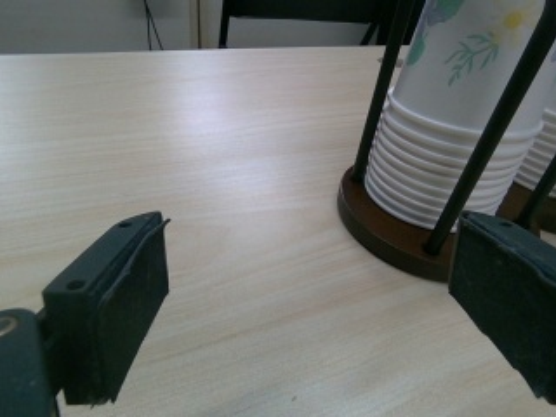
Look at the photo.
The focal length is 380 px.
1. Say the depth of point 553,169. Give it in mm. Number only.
182
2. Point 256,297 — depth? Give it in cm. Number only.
16.2
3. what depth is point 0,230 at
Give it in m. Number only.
0.181
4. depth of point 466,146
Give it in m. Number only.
0.164
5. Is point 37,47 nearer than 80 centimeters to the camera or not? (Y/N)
N
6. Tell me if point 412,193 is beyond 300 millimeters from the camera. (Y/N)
N
